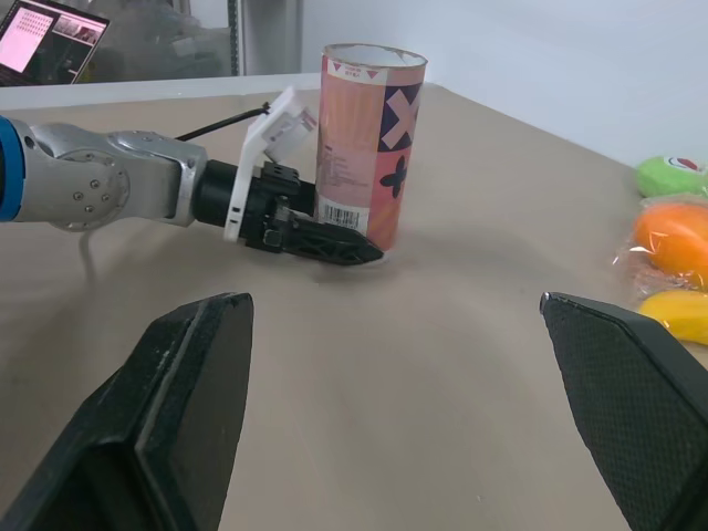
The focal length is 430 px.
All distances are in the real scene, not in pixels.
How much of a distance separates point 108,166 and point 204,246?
9.9 cm

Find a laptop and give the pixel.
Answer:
(45, 39)

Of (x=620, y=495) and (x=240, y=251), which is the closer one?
(x=620, y=495)

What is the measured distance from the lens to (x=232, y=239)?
0.32 metres

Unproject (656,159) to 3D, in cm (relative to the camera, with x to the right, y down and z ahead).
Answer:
(36.5, -12.8, 52.3)

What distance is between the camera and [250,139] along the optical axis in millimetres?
299

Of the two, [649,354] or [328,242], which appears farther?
[328,242]

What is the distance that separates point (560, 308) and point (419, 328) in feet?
0.69

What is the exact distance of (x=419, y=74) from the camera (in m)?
0.29

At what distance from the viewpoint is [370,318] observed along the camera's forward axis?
30.3 centimetres

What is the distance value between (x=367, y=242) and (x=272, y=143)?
0.334ft

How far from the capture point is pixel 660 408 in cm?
6.3

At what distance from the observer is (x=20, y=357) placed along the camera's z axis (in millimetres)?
252

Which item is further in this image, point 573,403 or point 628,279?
point 628,279

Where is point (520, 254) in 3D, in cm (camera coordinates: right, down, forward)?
(14.7, -0.9, 38.8)

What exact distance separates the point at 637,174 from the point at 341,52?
0.42m

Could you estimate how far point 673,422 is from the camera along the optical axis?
6.1cm

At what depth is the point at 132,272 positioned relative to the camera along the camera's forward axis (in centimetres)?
32.0
